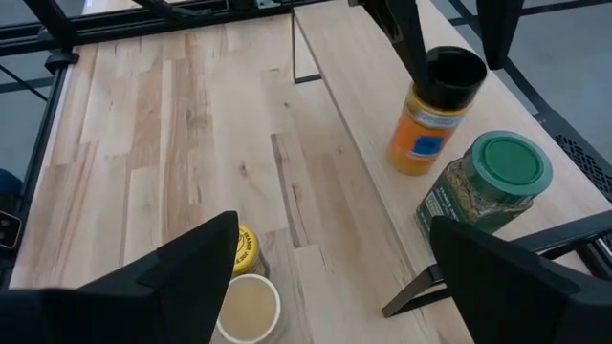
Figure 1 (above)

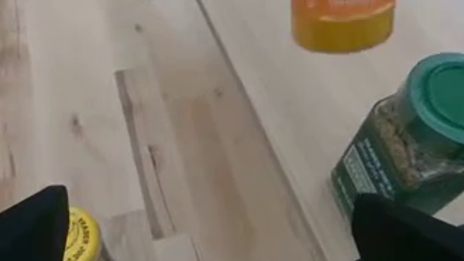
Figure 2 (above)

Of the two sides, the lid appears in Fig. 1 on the right.
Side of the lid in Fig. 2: left.
